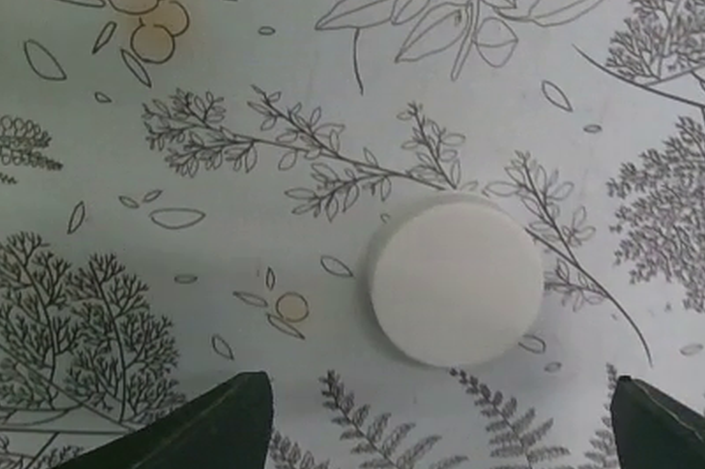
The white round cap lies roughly three centimetres from the fingertips.
